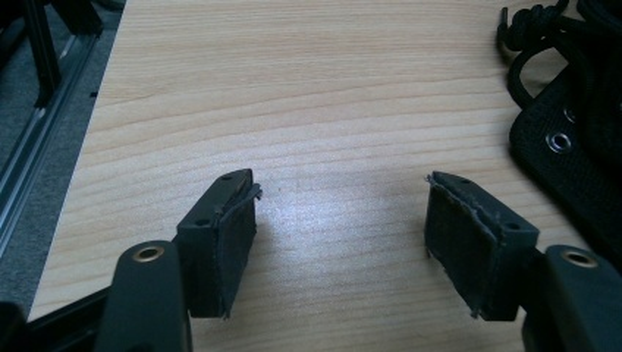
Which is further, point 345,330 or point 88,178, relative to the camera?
point 88,178

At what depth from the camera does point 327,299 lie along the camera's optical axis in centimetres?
10.2

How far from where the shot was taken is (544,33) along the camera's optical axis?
0.136m

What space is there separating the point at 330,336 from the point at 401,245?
1.50 inches

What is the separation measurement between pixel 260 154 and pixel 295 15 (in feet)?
0.291

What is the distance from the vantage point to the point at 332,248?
11.0 cm

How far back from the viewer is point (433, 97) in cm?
14.1

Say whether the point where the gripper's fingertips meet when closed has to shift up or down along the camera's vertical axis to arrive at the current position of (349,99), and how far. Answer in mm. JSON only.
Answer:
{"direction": "up", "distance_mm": 41}

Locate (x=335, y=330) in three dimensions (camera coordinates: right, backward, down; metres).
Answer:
(0.008, -0.098, 0.048)

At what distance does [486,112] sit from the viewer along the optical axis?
0.452 ft

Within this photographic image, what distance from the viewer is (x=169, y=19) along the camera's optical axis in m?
0.167

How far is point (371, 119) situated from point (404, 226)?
0.048 meters

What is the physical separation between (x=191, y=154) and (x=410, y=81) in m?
0.102

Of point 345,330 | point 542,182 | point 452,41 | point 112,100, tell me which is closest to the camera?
point 345,330

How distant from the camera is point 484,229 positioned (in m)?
0.069

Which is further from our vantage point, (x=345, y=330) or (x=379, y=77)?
(x=379, y=77)

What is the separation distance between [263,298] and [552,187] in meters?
0.111

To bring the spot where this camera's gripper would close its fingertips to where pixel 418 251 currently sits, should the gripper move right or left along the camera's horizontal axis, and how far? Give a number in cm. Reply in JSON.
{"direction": "right", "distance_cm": 2.7}

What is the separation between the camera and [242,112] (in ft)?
0.449

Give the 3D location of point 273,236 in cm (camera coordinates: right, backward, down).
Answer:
(-1.3, -11.2, 2.2)

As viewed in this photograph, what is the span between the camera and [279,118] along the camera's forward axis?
5.35 inches

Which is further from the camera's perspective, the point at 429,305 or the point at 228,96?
the point at 228,96

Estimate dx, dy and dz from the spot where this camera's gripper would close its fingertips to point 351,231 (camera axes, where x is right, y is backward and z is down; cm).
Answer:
(0.4, -0.1, 1.3)

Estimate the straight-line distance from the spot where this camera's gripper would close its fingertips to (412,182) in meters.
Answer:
0.030

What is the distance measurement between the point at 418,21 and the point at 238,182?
14.1cm

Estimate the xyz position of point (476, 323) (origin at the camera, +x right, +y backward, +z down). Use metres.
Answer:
(0.052, -0.099, 0.046)

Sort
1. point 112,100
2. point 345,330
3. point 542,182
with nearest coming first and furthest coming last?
point 345,330 < point 542,182 < point 112,100
